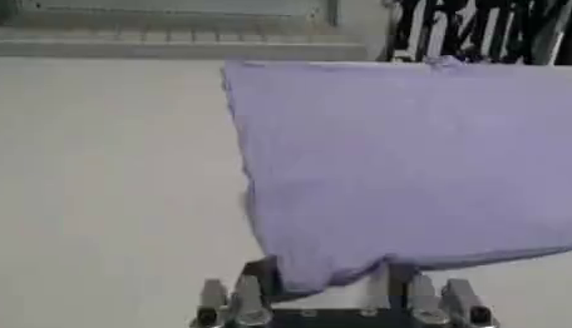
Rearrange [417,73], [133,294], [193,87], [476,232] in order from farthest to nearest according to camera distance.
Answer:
1. [417,73]
2. [193,87]
3. [476,232]
4. [133,294]

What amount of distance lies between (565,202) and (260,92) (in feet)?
1.092

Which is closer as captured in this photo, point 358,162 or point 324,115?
point 358,162

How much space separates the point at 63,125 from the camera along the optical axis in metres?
0.389

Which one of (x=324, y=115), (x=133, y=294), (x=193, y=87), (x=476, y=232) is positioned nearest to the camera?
(x=133, y=294)

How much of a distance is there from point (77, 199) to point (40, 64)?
362 millimetres

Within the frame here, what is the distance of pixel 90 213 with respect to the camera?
0.891 feet

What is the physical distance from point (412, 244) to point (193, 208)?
0.473 ft

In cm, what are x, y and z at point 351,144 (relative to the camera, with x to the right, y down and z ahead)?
(6.1, -1.8, 37.7)

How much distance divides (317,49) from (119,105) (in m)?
0.658

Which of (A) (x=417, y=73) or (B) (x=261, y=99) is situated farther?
(A) (x=417, y=73)

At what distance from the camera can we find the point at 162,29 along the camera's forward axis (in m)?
1.076

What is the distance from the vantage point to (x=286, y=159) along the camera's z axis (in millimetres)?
345

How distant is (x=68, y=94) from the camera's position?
0.463 metres

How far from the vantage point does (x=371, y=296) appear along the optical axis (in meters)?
0.217

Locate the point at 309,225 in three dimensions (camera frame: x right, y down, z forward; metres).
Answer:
(0.015, 0.040, 0.264)

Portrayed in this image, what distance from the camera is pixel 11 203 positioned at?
10.87 inches

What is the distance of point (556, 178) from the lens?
337 mm

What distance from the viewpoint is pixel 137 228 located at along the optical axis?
0.259 metres

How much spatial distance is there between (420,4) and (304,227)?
115.2 cm

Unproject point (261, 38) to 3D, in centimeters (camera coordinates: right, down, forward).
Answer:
(-6.2, -32.7, 108.4)

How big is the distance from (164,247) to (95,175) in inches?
4.16
